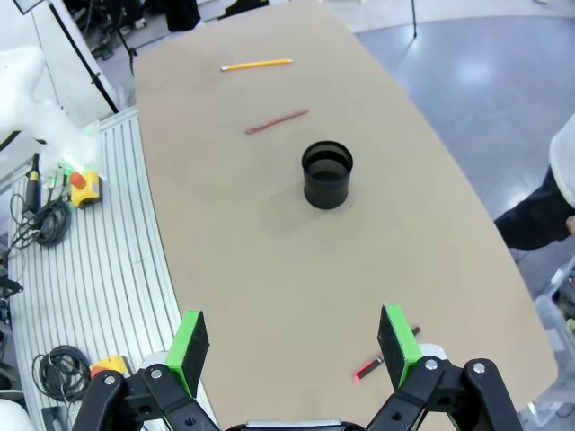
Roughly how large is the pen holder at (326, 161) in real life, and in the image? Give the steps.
Physical size ≈ 11.8 cm
Edge pixels: (327, 141), (327, 208)
Size in pixels = 208 - 141 = 67 px
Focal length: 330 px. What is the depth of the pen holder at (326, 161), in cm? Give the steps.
Distance from the camera = focal length * physical size / size in pixels = 330 * 11.8 / 67 = 58.1 cm
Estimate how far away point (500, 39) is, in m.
2.13
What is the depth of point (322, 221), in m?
0.58
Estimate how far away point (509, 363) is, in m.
0.45
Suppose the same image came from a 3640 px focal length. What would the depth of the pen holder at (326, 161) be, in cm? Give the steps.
Distance from the camera = focal length * physical size / size in pixels = 3640 * 11.8 / 67 = 641.1 cm
